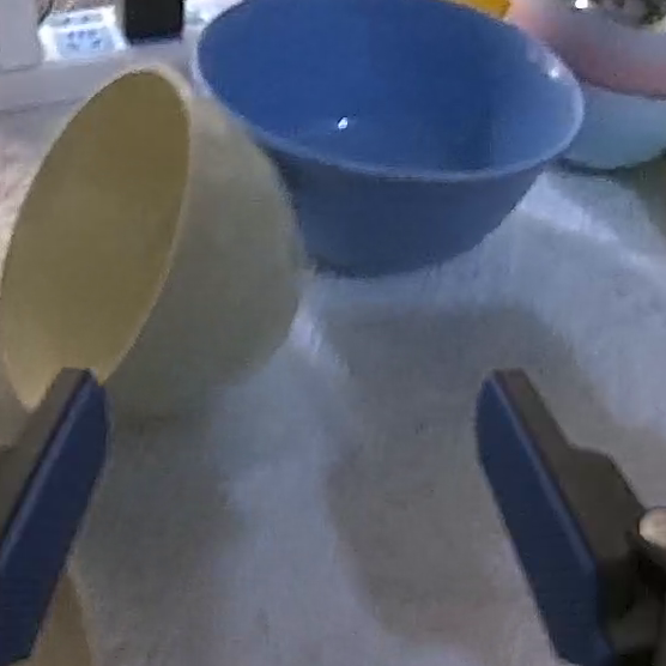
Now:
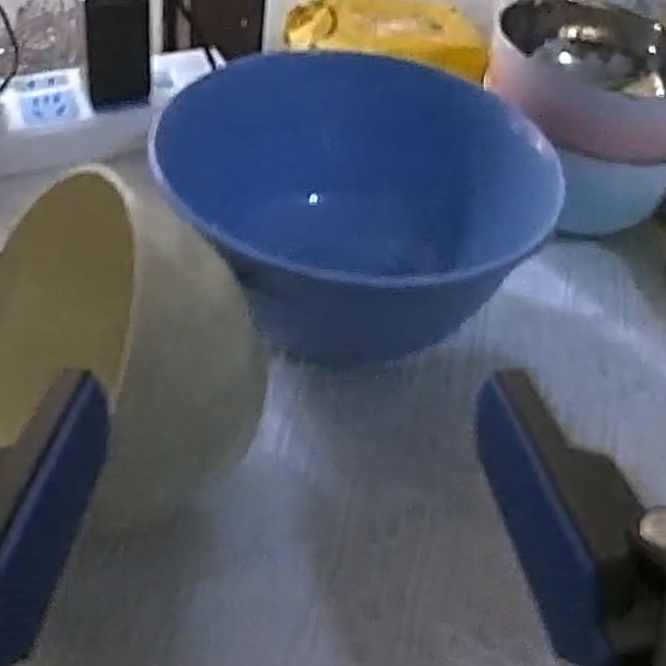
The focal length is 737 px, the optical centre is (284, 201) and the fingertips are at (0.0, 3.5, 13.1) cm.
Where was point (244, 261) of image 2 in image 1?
[288, 158]
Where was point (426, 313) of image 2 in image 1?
[452, 219]
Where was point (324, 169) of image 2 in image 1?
[353, 94]
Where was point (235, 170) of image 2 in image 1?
[268, 93]
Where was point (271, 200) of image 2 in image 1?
[302, 124]
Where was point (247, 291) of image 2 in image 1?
[289, 190]
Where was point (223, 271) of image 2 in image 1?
[267, 170]
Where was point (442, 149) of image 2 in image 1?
[465, 72]
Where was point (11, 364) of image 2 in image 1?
[53, 266]
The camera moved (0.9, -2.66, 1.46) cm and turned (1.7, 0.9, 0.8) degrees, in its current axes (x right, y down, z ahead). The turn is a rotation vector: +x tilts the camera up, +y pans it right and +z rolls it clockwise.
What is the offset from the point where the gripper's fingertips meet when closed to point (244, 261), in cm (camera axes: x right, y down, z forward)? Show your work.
Match in image 1: (288, 158)
Lens distortion: small
Corrected for the turn = (288, 158) rotated by (-1.7, -0.9, -0.8) degrees = (276, 180)
Parallax in y = 180 - 261 = -81 px
Pixels from centre = 180 - 201 = -21 px
Depth = (focal length × move down - pixels from centre × move ahead) / parallax = (737 × (-2.66) - (-21) × 1.46) / (-81) = (-1960.42 - (-30.66)) / (-81) = -1929.76 / (-81) = 23.8 cm
Right of the camera = (x - centre x) × depth / focal length = (244 - 284) × 23.8 / 737 = -1.3 cm
Down from the camera = (y - centre y) × depth / focal length = (261 - 201) × 23.8 / 737 = 1.9 cm
From the fingertips = (right, down, depth) - fingertips = (-1.3, 1.9, 23.8) - (0.0, 3.5, 13.1) = (-1.3, -1.6, 10.7) cm
Between the fingers? no
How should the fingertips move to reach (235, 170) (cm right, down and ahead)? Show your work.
Match in image 1: (268, 93)
Lens distortion: small
Corrected for the turn = (268, 93) rotated by (-1.7, -0.9, -0.8) degrees = (255, 116)
Parallax in y = 116 - 170 = -54 px
Pixels from centre = 116 - 201 = -85 px
Depth = (focal length × move down - pixels from centre × move ahead) / parallax = (737 × (-2.66) - (-85) × 1.46) / (-54) = (-1960.42 - (-124.1)) / (-54) = -1836.32 / (-54) = 34.0 cm
Right of the camera = (x - centre x) × depth / focal length = (235 - 284) × 34.0 / 737 = -2.3 cm
Down from the camera = (y - centre y) × depth / focal length = (170 - 201) × 34.0 / 737 = -1.4 cm
From the fingertips = (right, down, depth) - fingertips = (-2.3, -1.4, 34.0) - (0.0, 3.5, 13.1) = (-2.3, -4.9, 20.9) cm
Between the fingers? no
